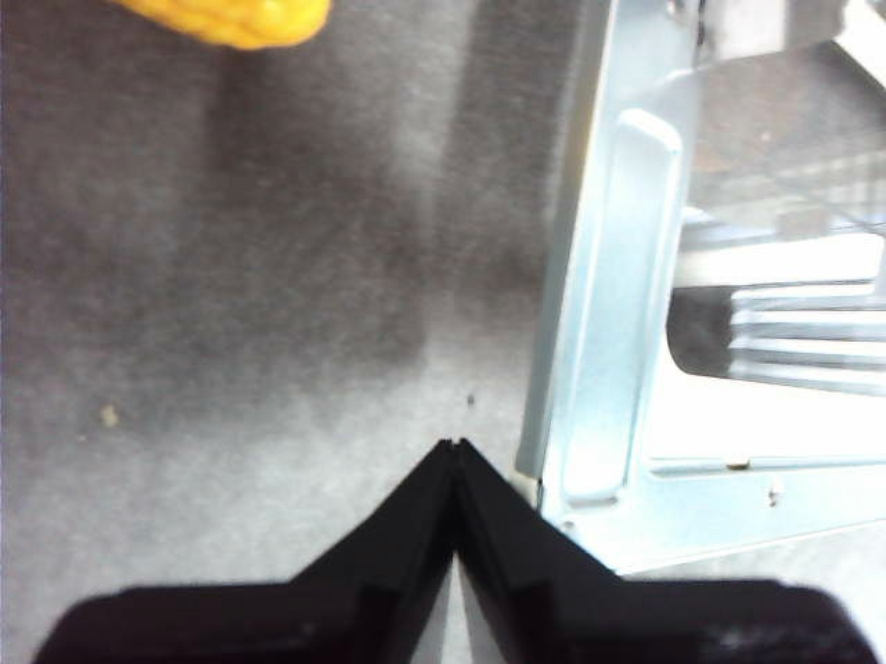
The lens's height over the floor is thirteen centimetres.
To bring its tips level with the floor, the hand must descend four centimetres.
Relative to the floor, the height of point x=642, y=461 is six centimetres.
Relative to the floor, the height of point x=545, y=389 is five centimetres.
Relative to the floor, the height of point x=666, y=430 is five centimetres.
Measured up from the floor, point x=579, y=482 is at six centimetres.
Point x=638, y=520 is six centimetres above the floor.
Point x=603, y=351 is six centimetres above the floor.
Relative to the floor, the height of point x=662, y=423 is five centimetres.
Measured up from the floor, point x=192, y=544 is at zero centimetres.
